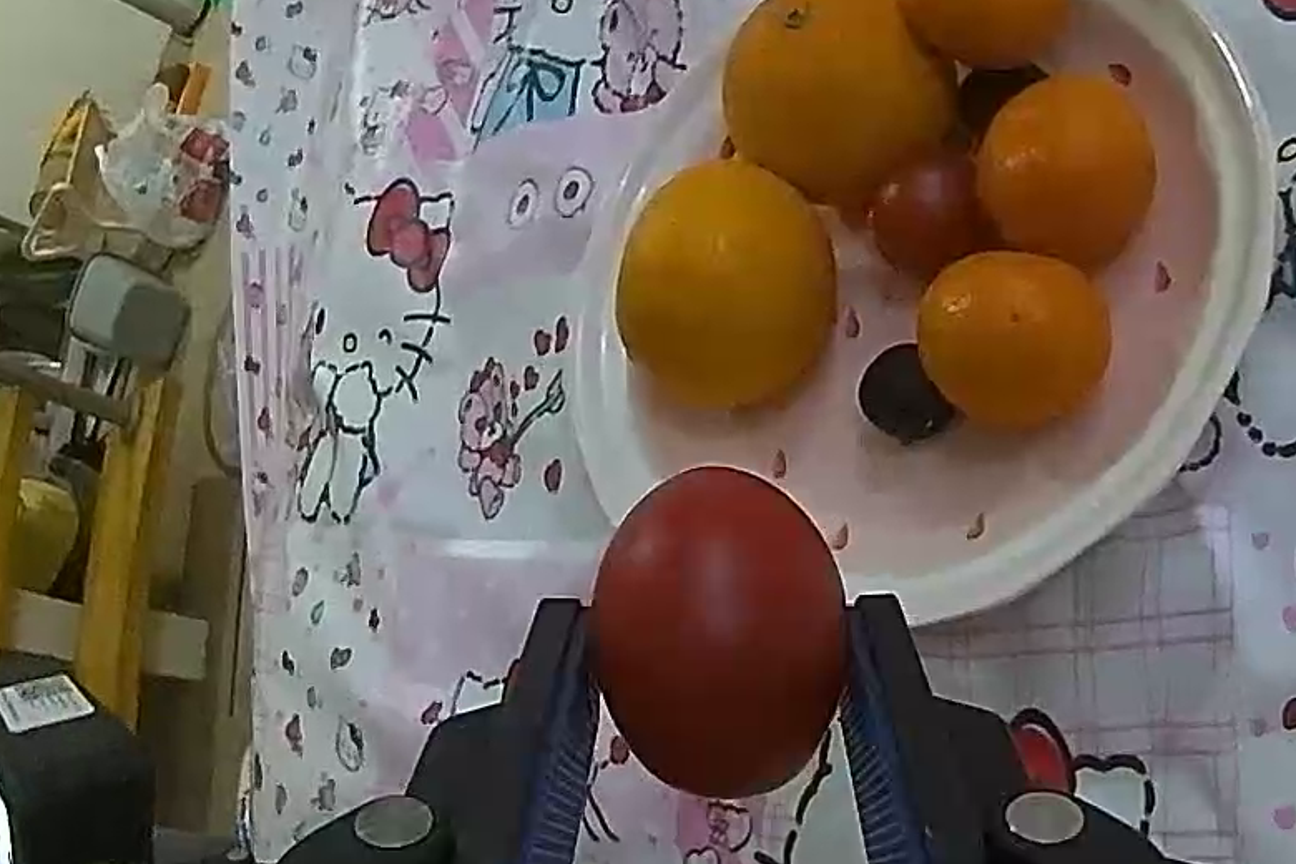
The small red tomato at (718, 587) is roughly 29 mm across.
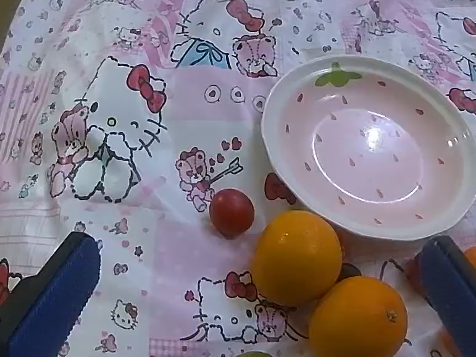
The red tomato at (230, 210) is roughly 31 mm across.
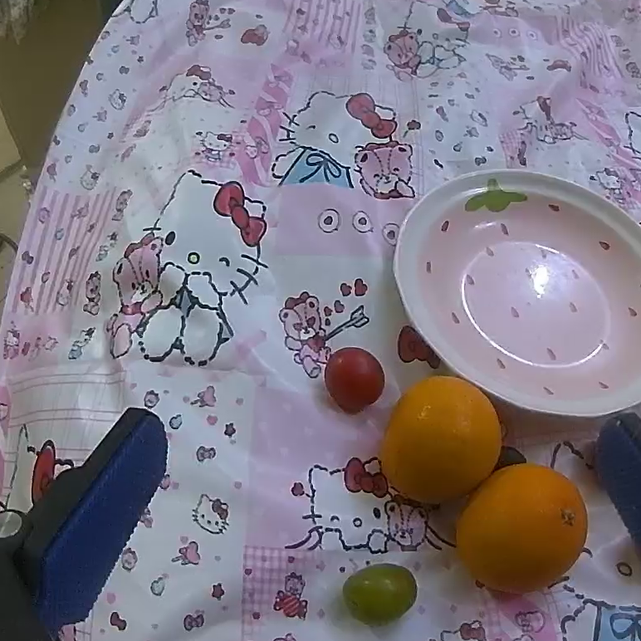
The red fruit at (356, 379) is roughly 33 mm across.
